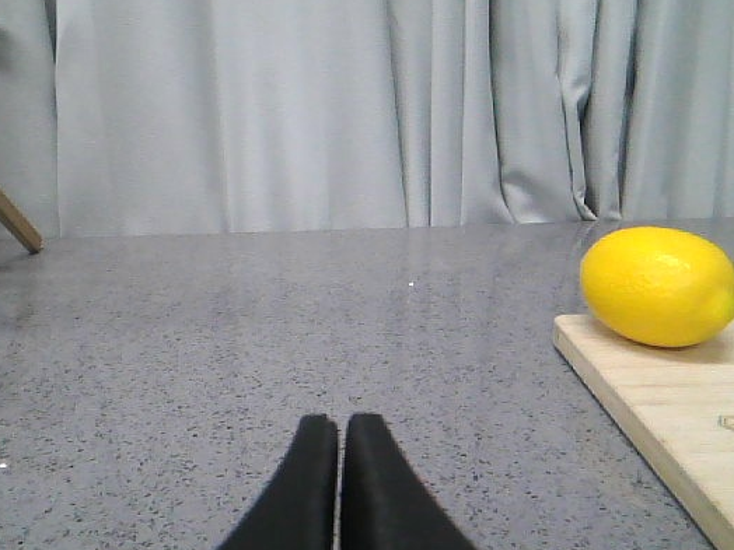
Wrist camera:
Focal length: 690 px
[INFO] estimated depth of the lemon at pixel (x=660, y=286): 14.2 inches
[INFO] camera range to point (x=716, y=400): 13.0 inches
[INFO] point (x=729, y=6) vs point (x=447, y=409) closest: Point (x=447, y=409)
